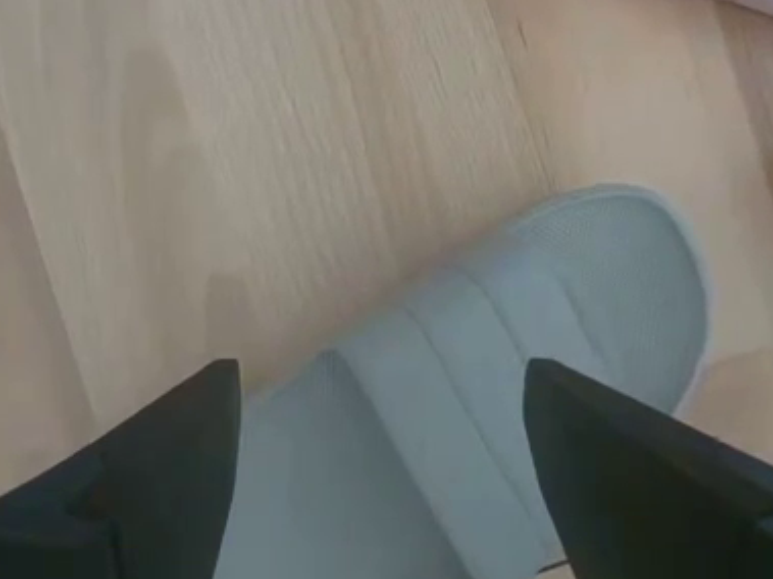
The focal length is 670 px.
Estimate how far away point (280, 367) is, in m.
0.301
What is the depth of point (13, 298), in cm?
30.4
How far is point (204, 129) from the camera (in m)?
0.306
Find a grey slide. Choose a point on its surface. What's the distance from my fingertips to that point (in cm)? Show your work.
Where the fingertips would meet: pixel (391, 380), depth ≈ 10.9 cm
Grey slide: pixel (390, 520), depth ≈ 22.4 cm
Ahead = object depth - fingertip depth = 22.4 - 10.9 = 11.5 cm
Right of the fingertips ≈ 1.1 cm
Down from the fingertips ≈ 6.7 cm
Straight-line distance = √(ahead² + right² + down²) = √(11.5² + 1.1² + 6.7²) = 13.4 cm
